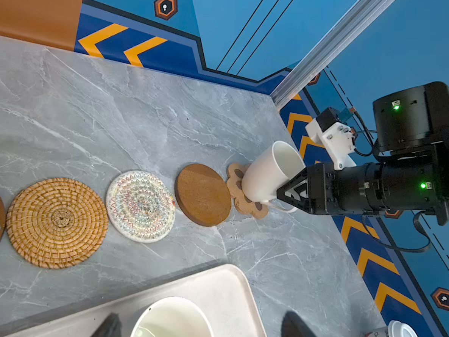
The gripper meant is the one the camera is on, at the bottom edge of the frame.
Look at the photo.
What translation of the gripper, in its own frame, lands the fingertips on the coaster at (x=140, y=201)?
left: 88 mm, down: 104 mm, forward: 262 mm
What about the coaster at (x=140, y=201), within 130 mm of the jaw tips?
no
